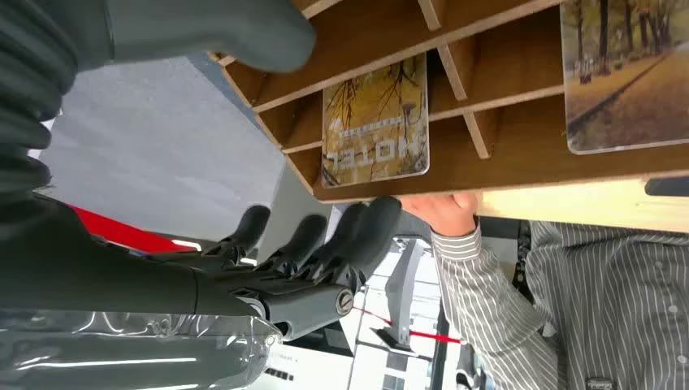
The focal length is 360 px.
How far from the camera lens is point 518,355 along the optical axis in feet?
1.71

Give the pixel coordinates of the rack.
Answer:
[504, 139]
